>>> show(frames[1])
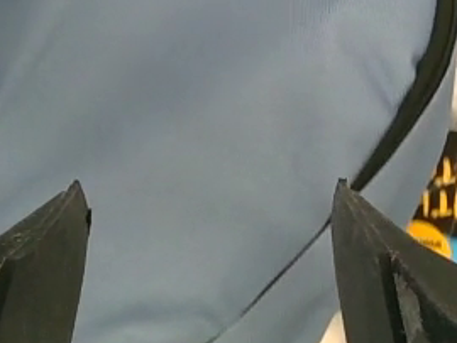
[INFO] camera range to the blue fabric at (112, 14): 30.8 centimeters.
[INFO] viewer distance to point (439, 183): 28.9 centimeters.
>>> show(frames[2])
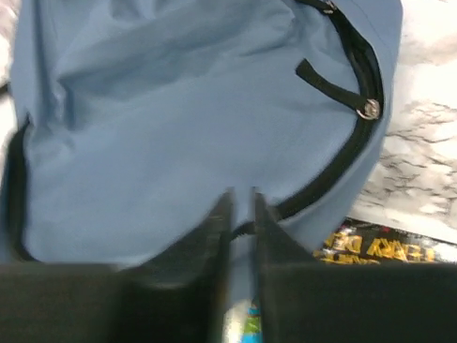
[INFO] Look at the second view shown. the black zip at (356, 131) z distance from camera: 23.2 centimeters.
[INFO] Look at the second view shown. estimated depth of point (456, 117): 25.4 centimeters.
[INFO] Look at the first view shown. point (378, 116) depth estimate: 25.4 centimeters.
